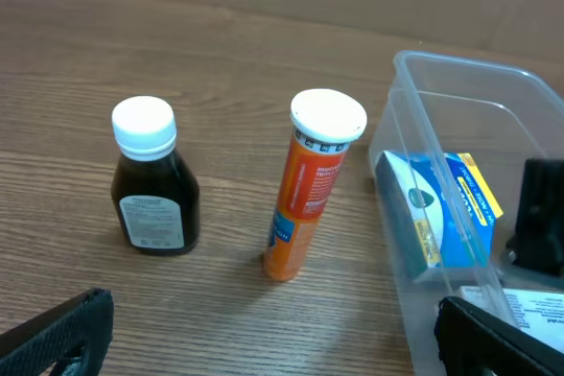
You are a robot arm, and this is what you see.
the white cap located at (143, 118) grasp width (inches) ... 1.1
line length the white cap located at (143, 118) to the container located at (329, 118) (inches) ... 3.5
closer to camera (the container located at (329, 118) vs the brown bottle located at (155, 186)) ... container
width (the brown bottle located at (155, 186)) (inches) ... 1.7
